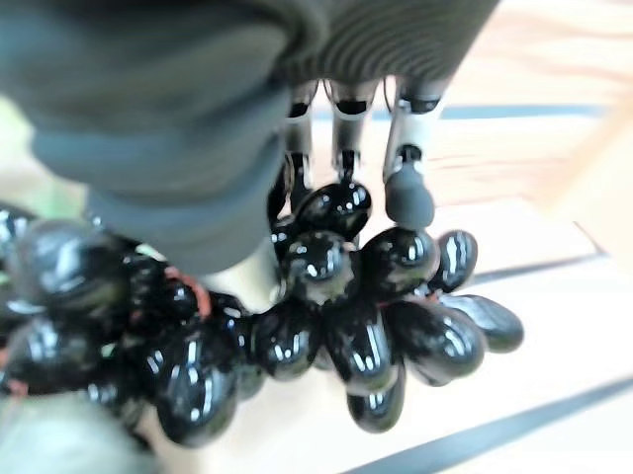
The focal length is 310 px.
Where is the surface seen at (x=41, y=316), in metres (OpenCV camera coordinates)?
(-0.057, 0.014, 0.068)

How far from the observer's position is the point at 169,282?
8.2cm

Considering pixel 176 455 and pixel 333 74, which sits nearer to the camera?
pixel 333 74

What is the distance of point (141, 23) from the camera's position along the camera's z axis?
0.029m

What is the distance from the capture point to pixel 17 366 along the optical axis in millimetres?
65

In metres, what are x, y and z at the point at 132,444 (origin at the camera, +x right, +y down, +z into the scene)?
(-0.040, 0.046, 0.074)

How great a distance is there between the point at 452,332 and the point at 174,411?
0.065 m

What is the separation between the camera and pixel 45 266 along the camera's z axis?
0.067m

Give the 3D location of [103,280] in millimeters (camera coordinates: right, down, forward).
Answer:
(-45, 7, 72)

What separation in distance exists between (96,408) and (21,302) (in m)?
0.034

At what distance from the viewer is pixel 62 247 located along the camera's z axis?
0.227 ft

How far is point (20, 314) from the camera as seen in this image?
0.259 ft

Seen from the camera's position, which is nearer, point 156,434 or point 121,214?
point 121,214

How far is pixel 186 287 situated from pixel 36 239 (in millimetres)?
33

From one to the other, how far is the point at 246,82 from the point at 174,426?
6.6 centimetres

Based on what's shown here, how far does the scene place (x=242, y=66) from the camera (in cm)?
3.6

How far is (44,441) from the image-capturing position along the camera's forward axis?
0.067 metres

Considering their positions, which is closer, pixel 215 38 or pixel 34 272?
pixel 215 38

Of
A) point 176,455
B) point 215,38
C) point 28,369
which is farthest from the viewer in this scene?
point 176,455

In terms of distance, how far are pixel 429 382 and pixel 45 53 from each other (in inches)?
3.72

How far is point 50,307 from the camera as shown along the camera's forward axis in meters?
0.068

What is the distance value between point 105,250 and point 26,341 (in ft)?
0.079

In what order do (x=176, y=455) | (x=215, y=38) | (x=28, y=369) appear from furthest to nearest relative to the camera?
(x=176, y=455)
(x=28, y=369)
(x=215, y=38)
